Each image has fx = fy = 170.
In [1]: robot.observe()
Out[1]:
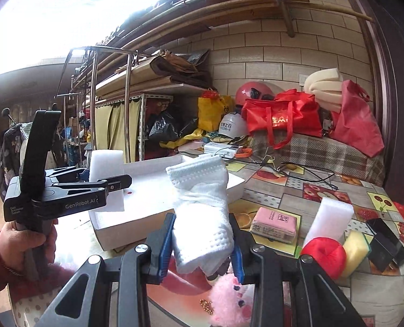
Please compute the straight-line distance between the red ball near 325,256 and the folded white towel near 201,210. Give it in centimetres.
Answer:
16
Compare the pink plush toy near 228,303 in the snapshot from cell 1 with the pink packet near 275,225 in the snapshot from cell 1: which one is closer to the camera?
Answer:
pink plush toy
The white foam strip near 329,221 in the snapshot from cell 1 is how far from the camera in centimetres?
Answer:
16
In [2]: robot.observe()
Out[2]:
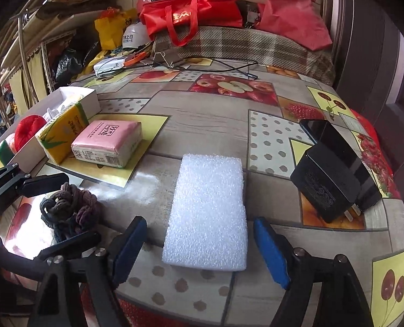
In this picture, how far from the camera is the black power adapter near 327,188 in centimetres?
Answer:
11
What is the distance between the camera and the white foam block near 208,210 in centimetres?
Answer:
10
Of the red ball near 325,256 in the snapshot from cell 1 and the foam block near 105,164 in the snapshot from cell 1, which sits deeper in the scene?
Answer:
foam block
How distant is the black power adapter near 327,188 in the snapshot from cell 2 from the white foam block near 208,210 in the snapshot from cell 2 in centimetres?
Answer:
10
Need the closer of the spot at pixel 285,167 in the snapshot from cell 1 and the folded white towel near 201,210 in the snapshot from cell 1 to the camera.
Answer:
folded white towel near 201,210 in the snapshot from cell 1
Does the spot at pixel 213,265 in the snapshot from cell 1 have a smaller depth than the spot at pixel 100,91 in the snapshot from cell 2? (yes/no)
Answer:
Yes
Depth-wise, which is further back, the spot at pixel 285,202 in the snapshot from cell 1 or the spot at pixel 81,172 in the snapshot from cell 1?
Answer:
spot at pixel 285,202 in the snapshot from cell 1
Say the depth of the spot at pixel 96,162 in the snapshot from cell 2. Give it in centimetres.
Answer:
15
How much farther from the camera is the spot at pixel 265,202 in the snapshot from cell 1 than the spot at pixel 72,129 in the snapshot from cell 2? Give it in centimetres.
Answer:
17
